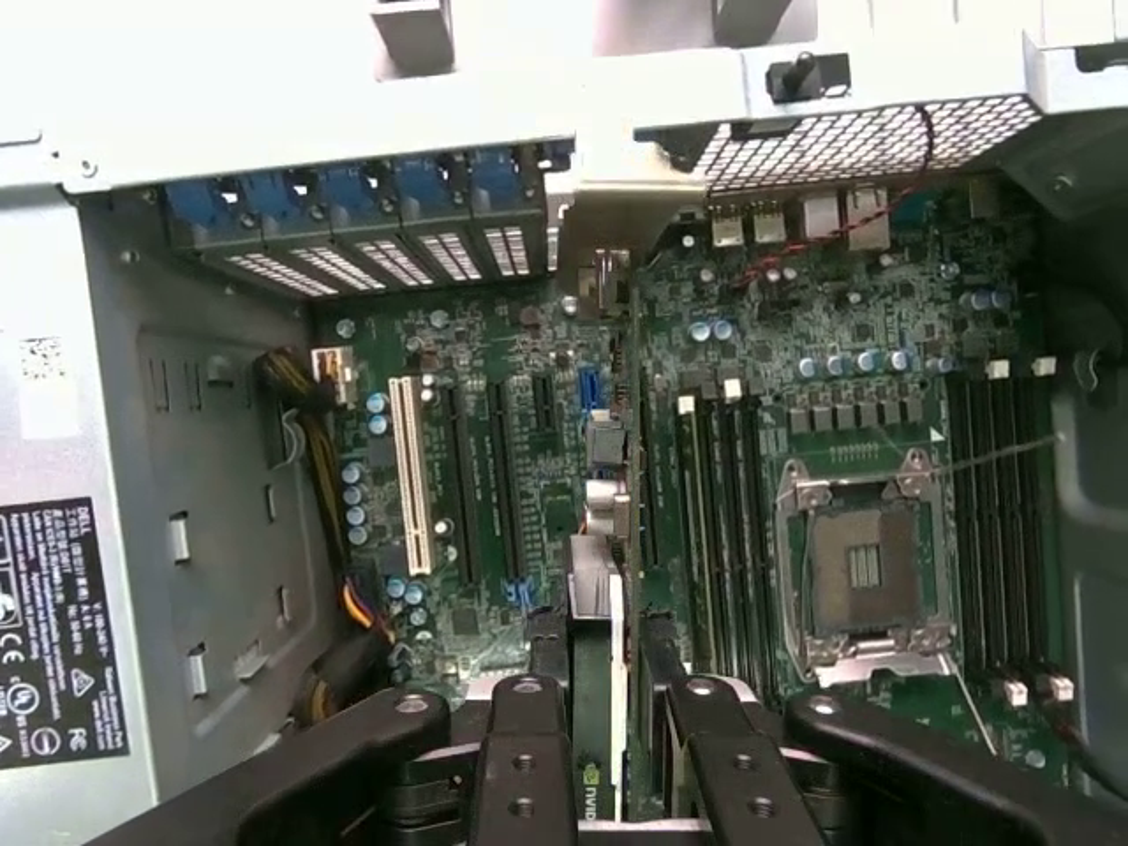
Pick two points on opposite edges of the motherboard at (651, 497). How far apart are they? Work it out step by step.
Physical size ≈ 31.6 cm
Edges: (348, 509), (1051, 482)
Size in pixels = √((1051 − 348)² + (509 − 482)²) = 704 px
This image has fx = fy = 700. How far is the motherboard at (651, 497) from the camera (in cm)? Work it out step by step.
Distance = focal length × physical size / size in pixels = 700 × 31.6 / 704 = 31.4 cm
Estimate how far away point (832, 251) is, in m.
0.305
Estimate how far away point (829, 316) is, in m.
0.308
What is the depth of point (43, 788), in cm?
16.8
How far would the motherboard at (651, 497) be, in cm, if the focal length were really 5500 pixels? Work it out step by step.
Distance = focal length × physical size / size in pixels = 5500 × 31.6 / 704 = 246.9 cm
